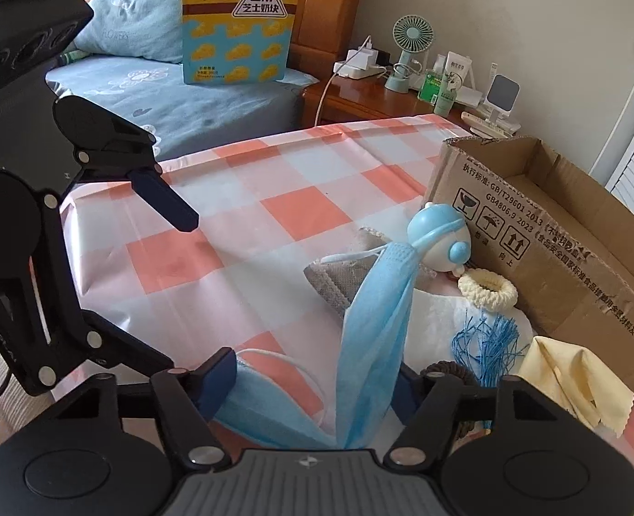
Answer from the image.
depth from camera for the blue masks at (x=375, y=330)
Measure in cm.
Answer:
Roughly 13.2 centimetres
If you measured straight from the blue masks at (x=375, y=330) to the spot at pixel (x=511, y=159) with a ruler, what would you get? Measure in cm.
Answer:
Roughly 32.4 centimetres
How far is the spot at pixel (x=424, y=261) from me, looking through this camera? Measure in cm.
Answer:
Roughly 23.0 centimetres
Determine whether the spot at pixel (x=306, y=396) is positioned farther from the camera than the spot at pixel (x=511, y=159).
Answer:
Nope
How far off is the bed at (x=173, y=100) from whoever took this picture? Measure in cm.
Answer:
Roughly 58.4 centimetres
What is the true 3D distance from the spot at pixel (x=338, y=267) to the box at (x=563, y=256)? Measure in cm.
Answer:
Roughly 15.3 centimetres
